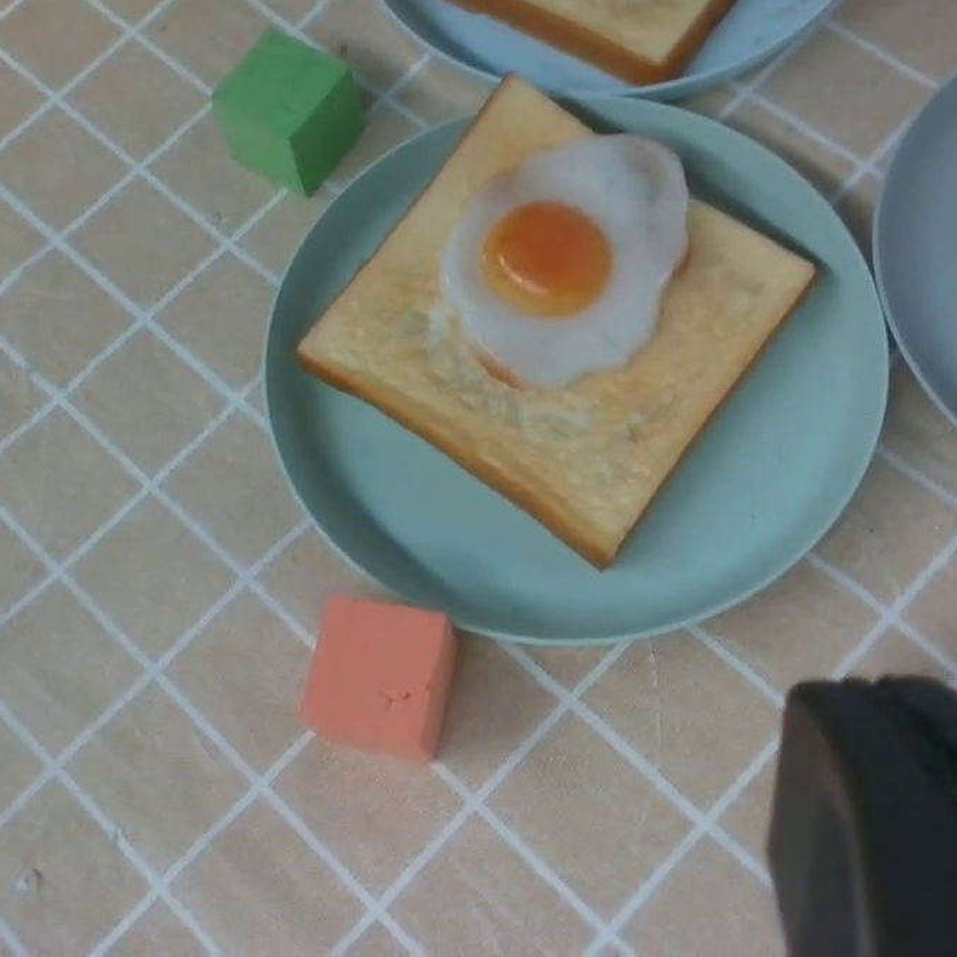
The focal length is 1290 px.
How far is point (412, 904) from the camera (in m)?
0.359
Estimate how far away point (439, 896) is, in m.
0.359
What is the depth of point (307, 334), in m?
0.406
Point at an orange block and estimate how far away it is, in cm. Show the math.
Position in the image: (375, 691)
Endpoints: (364, 750), (395, 605)
Size in the image = √((395 - 364)² + (750 - 605)²) = 148 px
Real size ≈ 4.0 cm
Distance from the camera = focal length × real size / size in the image = 1290 × 4.0 / 148 = 34.9 cm
